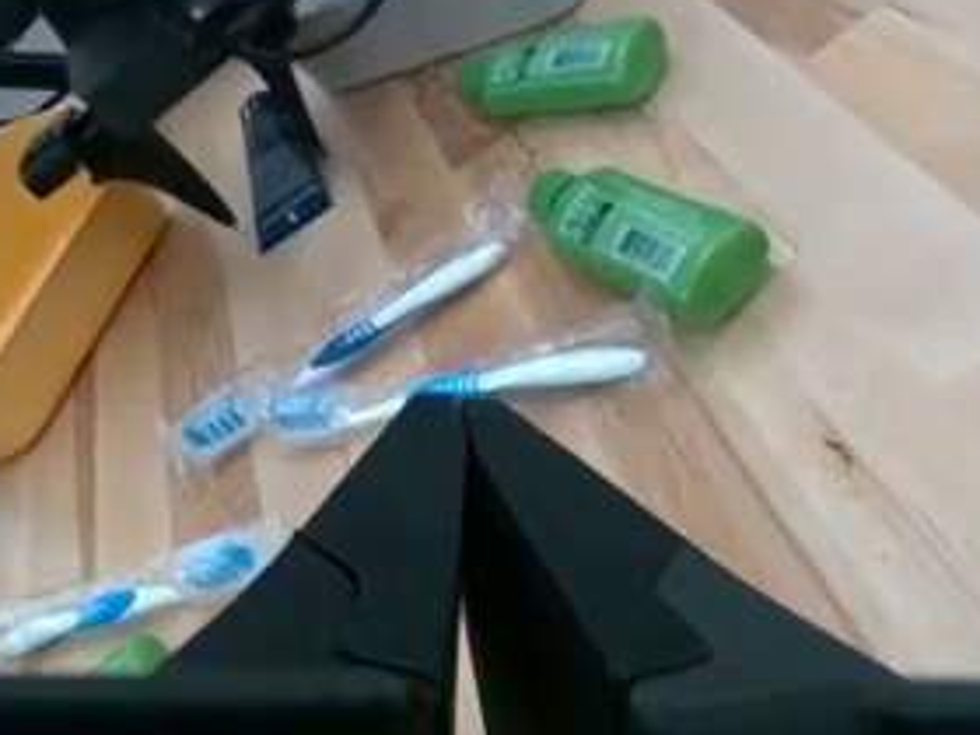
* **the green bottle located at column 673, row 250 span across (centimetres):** 3.7
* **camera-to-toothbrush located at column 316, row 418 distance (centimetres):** 44.9
